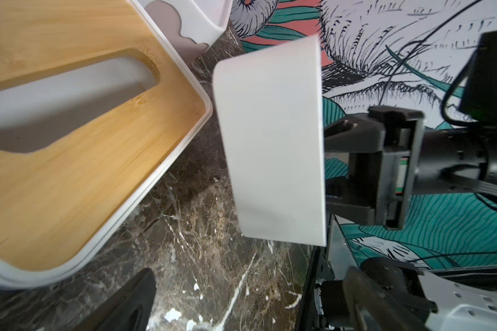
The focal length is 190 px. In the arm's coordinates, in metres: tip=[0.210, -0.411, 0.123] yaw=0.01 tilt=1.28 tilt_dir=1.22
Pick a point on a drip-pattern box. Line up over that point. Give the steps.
Drip-pattern box: at (185, 26)
Going straight down, the gripper lands at: (143, 293)
Error right in the picture ≈ -0.062 m, ignoring height (the point only appears right of the landing spot because of the viewpoint)
Error up in the picture ≈ 0.211 m
Picture right, in the arm's axes = (cos(yaw), sin(yaw)) = (cos(0.01), sin(0.01)) = (1.000, 0.010)
Picture up, in the arm's axes = (-sin(yaw), cos(yaw)) = (-0.010, 1.000)
Move = error right * picture right + error up * picture up = -0.062 * (1.000, 0.010) + 0.211 * (-0.010, 1.000) = (-0.064, 0.210) m
Goal = tip + move = (0.210, -0.411) + (-0.064, 0.210) = (0.146, -0.201) m
Length of the move = sqrt((-0.064)^2 + 0.210^2) = 0.220 m
Lined up before moving (within 0.02 m)? 0.220 >= 0.02, so no
